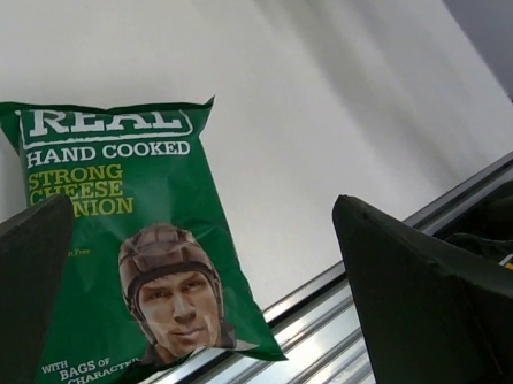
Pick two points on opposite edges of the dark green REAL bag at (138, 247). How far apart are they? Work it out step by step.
True size ~ 20.1 cm
Edges: (120, 108), (154, 371)
Size in the image = sqrt((154 - 120)**2 + (371 - 108)**2) = 265 px
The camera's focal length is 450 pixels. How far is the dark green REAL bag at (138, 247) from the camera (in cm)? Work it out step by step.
Depth = focal length * true size / size in the image = 450 * 20.1 / 265 = 34.1 cm
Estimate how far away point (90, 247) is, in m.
0.310
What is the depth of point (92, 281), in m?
0.303
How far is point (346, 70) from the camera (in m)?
0.591
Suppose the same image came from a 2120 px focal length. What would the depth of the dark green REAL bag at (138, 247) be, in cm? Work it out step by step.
Depth = focal length * true size / size in the image = 2120 * 20.1 / 265 = 160.8 cm
